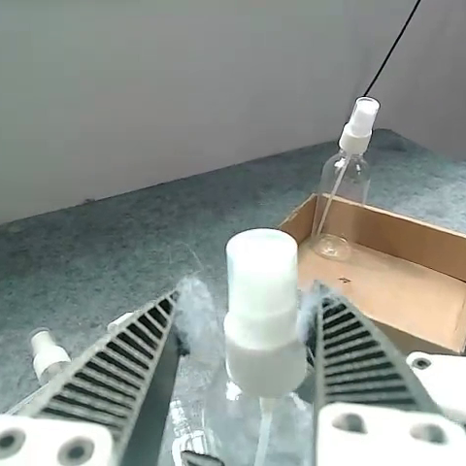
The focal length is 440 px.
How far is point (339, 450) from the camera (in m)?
0.069
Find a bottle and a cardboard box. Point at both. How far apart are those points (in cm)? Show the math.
Bottle: at (345, 179), depth ~ 37.4 cm
Cardboard box: at (414, 274), depth ~ 39.2 cm
Offset across the image ~ 10.6 cm
Depth offset = 39.2 - 37.4 = 1.8 cm
Distance = sqrt(offset across the image**2 + depth offset**2) = sqrt(10.6**2 + 1.8**2) = 10.8 cm
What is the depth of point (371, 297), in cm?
36.4
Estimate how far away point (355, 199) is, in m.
0.387
